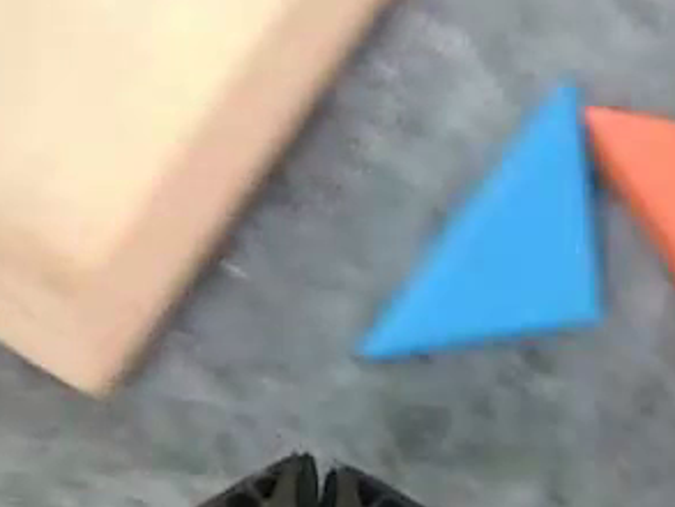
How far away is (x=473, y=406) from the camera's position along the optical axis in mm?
151

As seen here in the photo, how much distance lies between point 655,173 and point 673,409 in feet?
0.12

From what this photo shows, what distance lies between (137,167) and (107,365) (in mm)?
29

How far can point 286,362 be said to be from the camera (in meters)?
0.15

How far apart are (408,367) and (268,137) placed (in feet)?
0.13

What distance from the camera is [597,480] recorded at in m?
0.15

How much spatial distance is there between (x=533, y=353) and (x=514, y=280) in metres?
0.01

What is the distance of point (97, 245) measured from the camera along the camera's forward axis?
0.483 ft

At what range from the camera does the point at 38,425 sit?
14.7 centimetres

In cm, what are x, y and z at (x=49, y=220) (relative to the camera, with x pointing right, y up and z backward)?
(-4.0, 0.5, -14.7)

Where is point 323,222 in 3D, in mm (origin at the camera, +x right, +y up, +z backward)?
(-2, 5, -153)

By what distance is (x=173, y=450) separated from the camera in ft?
0.48

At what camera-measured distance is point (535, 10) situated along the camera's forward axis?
0.520ft

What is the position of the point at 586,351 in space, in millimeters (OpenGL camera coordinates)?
(37, -14, -153)

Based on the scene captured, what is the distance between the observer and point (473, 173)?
0.15 meters

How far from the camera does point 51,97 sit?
0.15m

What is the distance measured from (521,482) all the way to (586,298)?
2.9cm

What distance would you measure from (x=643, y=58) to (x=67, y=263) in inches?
3.54
